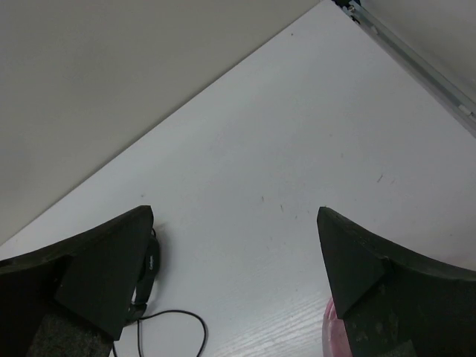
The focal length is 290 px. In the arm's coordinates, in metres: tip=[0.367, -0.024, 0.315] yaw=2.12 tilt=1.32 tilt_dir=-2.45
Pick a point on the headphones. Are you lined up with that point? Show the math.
Headphones: pixel (151, 264)
Spot straight below the gripper: (348, 269)
Error right in the picture ≈ -0.316 m
Error up in the picture ≈ 0.019 m
Picture right, in the arm's axes = (cos(yaw), sin(yaw)) = (cos(2.12), sin(2.12)) = (-0.522, 0.853)
Picture up, in the arm's axes = (-sin(yaw), cos(yaw)) = (-0.853, -0.522)
Move = error right × picture right + error up × picture up = -0.316 × (-0.522, 0.853) + 0.019 × (-0.853, -0.522) = (0.149, -0.279) m
New position = tip + move = (0.367, -0.024) + (0.149, -0.279) = (0.516, -0.303) m
Distance to move = √(0.149² + (-0.279)²) = 0.316 m
Lined up (within 0.02 m)? 0.316 ≥ 0.02, so no
